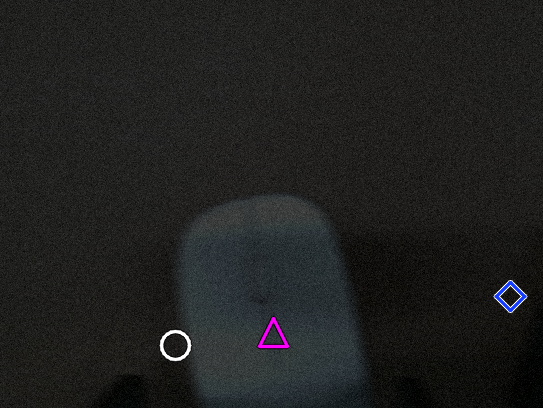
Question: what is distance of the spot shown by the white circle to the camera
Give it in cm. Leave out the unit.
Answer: 16.3

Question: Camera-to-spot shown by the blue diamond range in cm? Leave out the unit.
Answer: 16.0

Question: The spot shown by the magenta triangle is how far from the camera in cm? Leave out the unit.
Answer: 14.7

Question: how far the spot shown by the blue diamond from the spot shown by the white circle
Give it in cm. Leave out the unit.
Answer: 13.1

